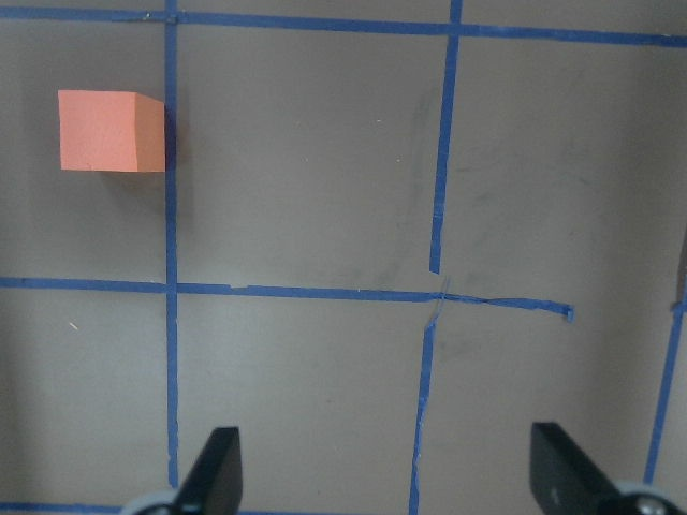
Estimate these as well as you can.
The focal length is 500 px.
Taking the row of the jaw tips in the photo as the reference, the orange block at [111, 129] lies above it.
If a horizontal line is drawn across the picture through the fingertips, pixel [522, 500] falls below it.
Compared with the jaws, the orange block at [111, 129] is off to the left.
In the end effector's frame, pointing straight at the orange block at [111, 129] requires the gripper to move up.
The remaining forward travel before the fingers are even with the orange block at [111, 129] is 23.6 cm.
